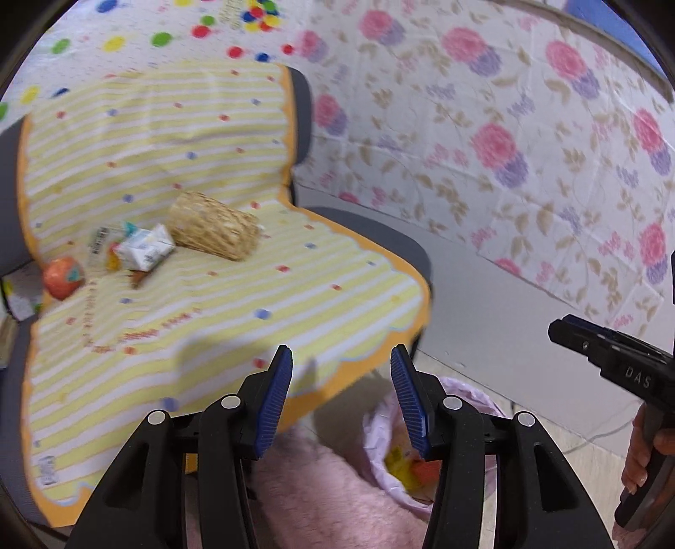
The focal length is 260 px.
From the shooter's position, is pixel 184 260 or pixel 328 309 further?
pixel 184 260

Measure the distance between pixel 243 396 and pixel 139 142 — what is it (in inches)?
17.80

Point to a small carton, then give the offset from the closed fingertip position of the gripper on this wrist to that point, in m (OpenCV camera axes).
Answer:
(145, 249), offset (-0.266, -0.087, 0.152)

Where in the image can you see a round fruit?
(63,277)

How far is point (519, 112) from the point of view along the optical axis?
372 mm

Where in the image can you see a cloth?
[220,304]

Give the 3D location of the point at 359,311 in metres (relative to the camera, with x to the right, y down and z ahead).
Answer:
(0.022, 0.027, 0.299)

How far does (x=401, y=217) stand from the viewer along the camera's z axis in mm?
691

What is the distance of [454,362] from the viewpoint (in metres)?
0.786

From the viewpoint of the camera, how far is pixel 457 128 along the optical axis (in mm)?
485

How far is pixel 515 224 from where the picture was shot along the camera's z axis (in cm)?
50.1

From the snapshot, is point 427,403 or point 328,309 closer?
point 427,403

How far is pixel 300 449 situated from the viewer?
26.9cm

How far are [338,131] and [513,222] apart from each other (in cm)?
54.6

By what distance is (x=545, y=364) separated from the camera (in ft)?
1.869

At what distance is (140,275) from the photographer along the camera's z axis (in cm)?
29.1

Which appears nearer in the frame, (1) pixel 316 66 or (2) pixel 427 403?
(2) pixel 427 403

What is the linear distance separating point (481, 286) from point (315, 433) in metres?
0.586

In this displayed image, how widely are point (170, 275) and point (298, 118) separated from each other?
1.372ft

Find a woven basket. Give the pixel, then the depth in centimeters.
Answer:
[213,231], 32.2 centimeters

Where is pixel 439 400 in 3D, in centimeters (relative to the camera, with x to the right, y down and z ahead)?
(3.4, 3.9, 7.9)
